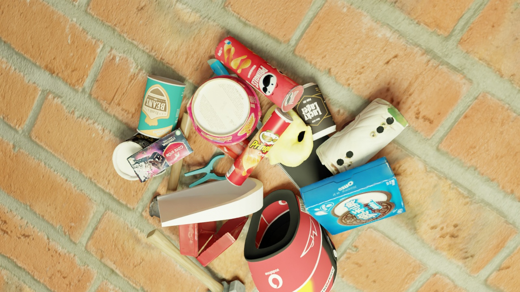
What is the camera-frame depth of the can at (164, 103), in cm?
97.4
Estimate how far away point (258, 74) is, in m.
0.85
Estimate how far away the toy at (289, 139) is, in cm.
92.7
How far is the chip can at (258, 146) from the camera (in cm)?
90.0
